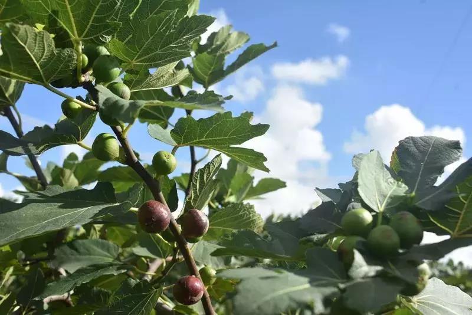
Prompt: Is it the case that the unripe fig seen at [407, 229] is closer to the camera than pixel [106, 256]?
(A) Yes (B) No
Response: A

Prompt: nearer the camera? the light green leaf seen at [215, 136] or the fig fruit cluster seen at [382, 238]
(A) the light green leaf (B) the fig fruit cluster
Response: B

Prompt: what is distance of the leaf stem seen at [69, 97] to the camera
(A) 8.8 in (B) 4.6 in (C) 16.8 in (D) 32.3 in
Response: D

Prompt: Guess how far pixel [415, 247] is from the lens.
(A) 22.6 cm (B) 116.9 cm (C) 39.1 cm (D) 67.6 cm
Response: D

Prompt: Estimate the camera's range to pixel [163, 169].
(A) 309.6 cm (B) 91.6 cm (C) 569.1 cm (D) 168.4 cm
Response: B

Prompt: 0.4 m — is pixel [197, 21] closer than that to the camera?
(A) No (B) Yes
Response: A

